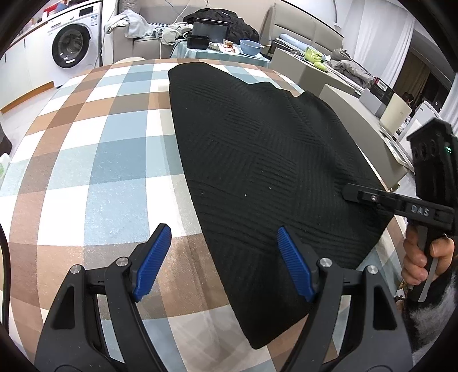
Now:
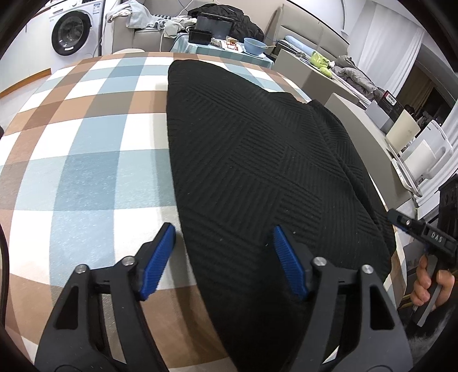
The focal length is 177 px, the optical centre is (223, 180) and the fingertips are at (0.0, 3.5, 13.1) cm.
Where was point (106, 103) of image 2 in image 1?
[125, 103]
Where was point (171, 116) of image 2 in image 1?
[176, 111]
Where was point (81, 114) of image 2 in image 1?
[105, 112]
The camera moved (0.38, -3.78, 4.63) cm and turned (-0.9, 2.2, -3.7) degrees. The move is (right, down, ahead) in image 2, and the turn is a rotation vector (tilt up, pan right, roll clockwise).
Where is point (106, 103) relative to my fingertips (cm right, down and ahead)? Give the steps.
In image 1: (125, 103)
Lens distortion: too large to triangulate
Depth by eye ≈ 21.6 cm
Right of the camera ≈ -18.6 cm
Down from the camera ≈ -12.2 cm
From the fingertips = (right, down, depth) − fingertips = (-18.6, -12.2, 21.6) − (0.0, 3.5, 13.1) = (-18.6, -15.7, 8.5) cm
Is that point where the fingertips would close? no
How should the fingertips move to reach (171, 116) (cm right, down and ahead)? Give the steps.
In image 1: (176, 111)
Lens distortion: too large to triangulate
Depth by eye ≈ 17.3 cm
Right of the camera ≈ -5.5 cm
Down from the camera ≈ -6.7 cm
From the fingertips = (right, down, depth) − fingertips = (-5.5, -6.7, 17.3) − (0.0, 3.5, 13.1) = (-5.5, -10.2, 4.2) cm
Is that point where the fingertips would close? no
